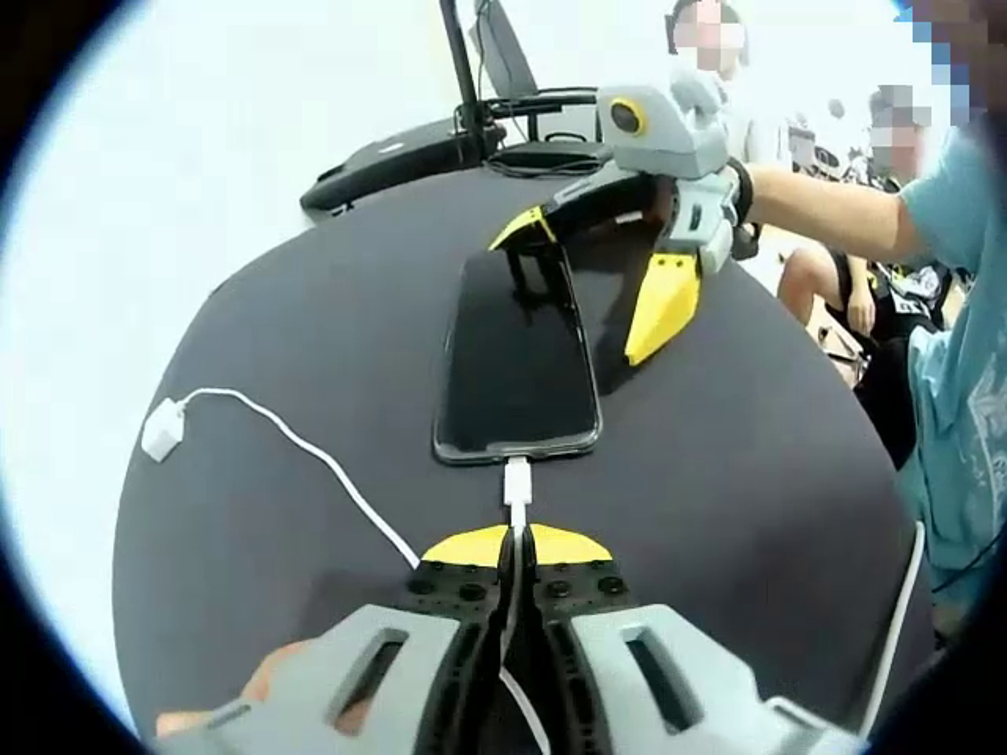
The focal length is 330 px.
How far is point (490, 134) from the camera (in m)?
0.64
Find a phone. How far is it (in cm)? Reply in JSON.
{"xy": [520, 397], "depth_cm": 15.9}
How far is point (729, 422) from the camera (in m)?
0.13
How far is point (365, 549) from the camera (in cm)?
12.3
